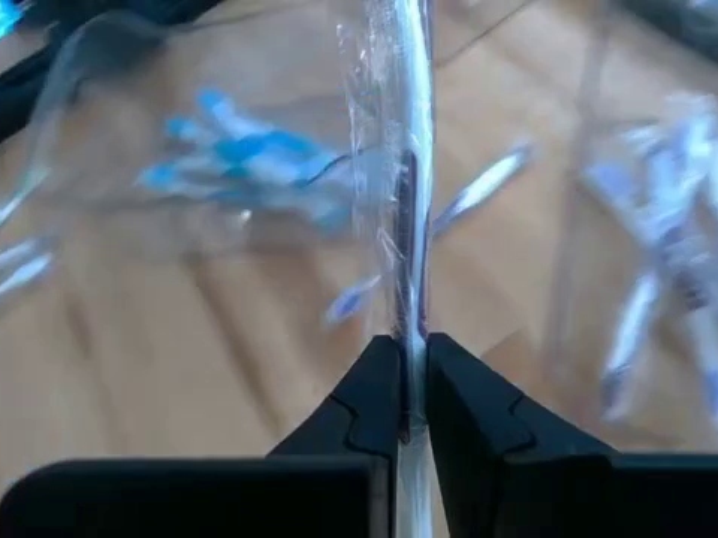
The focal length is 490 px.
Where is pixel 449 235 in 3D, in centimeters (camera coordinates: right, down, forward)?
(6.3, -2.3, 33.6)

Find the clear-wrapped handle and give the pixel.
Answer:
[404,351]

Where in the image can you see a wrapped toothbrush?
(401, 180)

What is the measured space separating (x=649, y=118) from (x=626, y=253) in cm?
11.1

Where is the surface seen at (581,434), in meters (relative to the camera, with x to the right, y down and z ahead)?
(0.028, 0.021, 0.061)

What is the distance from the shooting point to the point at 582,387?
27.1 cm

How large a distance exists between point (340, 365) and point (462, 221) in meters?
0.130

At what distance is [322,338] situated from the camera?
0.327 m

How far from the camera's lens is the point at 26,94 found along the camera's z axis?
495 millimetres

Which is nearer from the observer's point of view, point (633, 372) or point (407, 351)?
point (407, 351)

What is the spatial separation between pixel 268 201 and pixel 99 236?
0.522ft

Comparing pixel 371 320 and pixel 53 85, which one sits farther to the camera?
pixel 53 85

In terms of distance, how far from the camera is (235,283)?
362 mm

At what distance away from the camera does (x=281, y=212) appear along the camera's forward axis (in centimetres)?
37.7

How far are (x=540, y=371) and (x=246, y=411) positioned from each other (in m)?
0.188

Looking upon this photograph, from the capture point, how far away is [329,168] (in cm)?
33.9

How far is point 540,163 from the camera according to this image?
34.2 cm

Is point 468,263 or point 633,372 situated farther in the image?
point 468,263

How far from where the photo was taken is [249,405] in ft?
1.047
